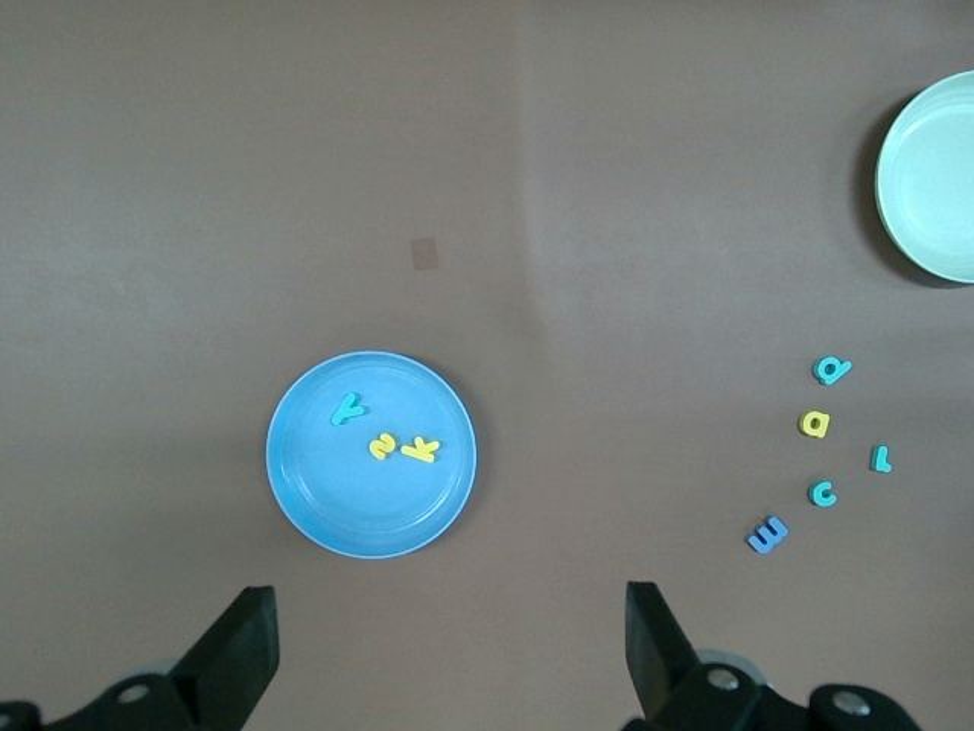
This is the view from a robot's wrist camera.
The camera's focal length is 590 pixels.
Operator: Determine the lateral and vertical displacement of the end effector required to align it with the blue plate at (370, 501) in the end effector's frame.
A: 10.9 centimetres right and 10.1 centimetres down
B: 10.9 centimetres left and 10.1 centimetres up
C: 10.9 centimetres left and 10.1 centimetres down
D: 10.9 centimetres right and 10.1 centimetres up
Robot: C
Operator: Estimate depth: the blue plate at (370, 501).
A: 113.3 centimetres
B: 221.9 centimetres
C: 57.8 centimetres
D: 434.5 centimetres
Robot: C
